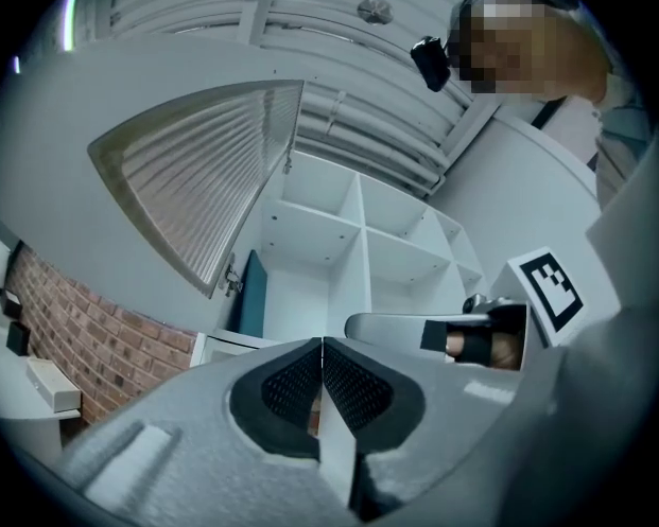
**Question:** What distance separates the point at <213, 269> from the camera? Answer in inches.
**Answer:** 7.6

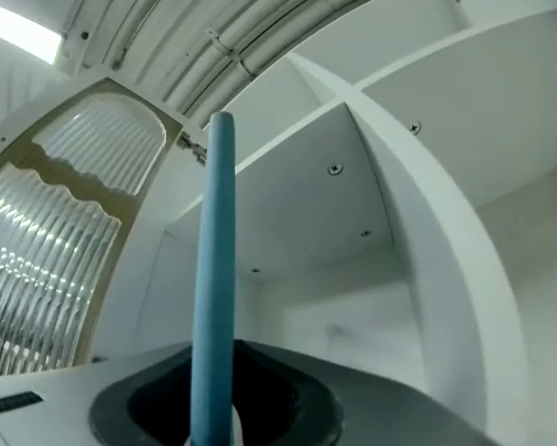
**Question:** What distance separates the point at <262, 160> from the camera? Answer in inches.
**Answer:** 7.2

